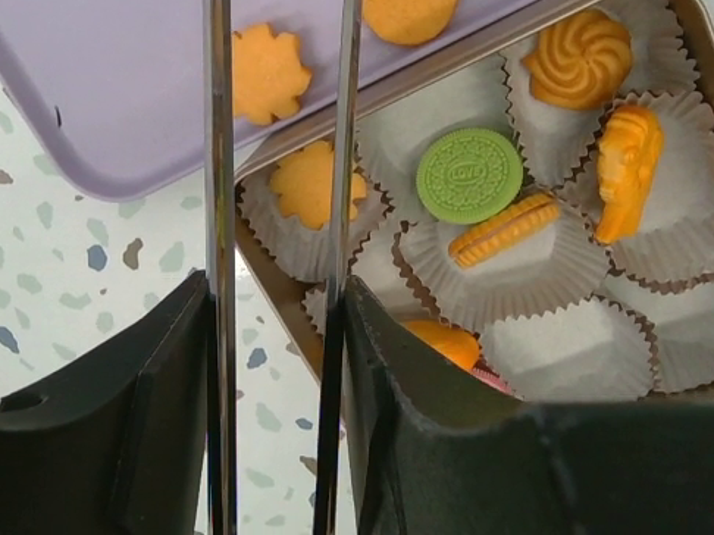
From the viewpoint of the camera, is the orange swirl at pixel (579, 65) to the right or left of the orange flower cookie at pixel (272, 77)?
A) right
B) left
A

Does the orange flower cookie at pixel (272, 77) span more than 60 millimeters in width?
A) No
B) Yes
A

